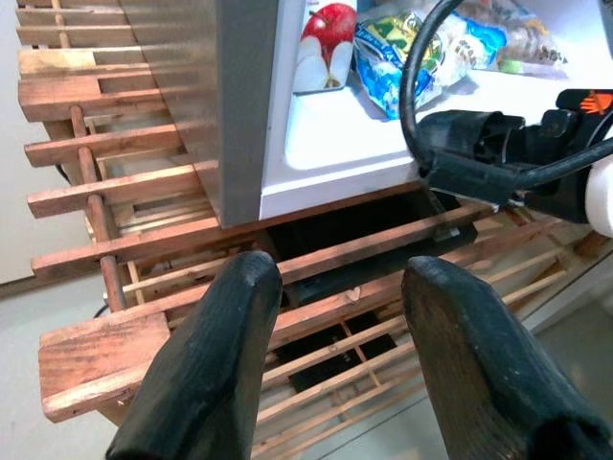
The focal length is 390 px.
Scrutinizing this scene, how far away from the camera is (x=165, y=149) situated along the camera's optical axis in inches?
11.07

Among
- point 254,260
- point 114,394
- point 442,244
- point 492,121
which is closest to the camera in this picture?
point 254,260

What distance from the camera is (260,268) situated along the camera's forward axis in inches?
3.40

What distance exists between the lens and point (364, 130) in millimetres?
249

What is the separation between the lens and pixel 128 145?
0.866ft

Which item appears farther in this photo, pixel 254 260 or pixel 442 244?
pixel 442 244

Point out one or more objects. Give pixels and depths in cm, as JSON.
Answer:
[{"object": "wooden slatted rack", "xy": [106, 183], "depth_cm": 22.8}]

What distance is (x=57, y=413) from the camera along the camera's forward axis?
0.156 meters

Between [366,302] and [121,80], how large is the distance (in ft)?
0.838

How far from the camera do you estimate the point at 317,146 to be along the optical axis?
0.232m

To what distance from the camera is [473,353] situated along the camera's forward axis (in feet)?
0.206

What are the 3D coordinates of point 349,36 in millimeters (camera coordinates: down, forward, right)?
(-121, 242, 23)

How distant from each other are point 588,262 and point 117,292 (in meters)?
0.623

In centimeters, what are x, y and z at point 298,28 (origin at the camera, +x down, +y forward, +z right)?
(-7.8, 15.0, -0.6)

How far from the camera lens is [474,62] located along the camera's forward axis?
0.276 metres

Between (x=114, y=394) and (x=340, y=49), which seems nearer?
(x=114, y=394)

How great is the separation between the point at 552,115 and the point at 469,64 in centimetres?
11.0

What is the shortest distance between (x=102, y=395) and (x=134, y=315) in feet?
0.120
